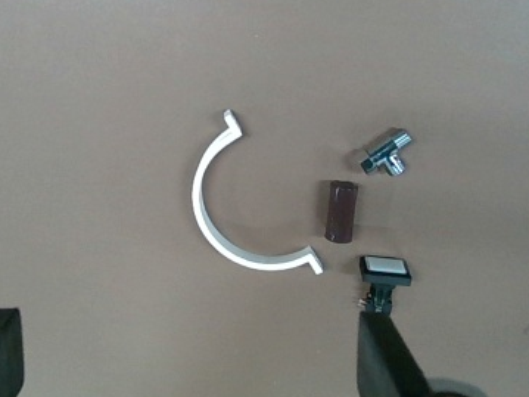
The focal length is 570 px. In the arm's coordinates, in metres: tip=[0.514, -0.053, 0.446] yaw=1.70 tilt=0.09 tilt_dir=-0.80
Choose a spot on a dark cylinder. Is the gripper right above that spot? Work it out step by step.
Dark cylinder: pixel (344, 194)
Where the gripper would land: (247, 125)
Error right in the image ≈ 0.100 m
Error up in the image ≈ -0.070 m
Image right, in the arm's axes = (cos(yaw), sin(yaw)) = (cos(1.70), sin(1.70)) = (-0.129, 0.992)
Image up, in the arm's axes = (-sin(yaw), cos(yaw)) = (-0.992, -0.129)
Move = error right · image right + error up · image up = 0.100 · (-0.129, 0.992) + (-0.070) · (-0.992, -0.129) = (0.057, 0.108) m
Goal = tip + move = (0.514, -0.053) + (0.057, 0.108) = (0.571, 0.055) m
Length of the move = √(0.057² + 0.108²) = 0.122 m
Lined up (within 0.02 m)? 0.122 ≥ 0.02, so no
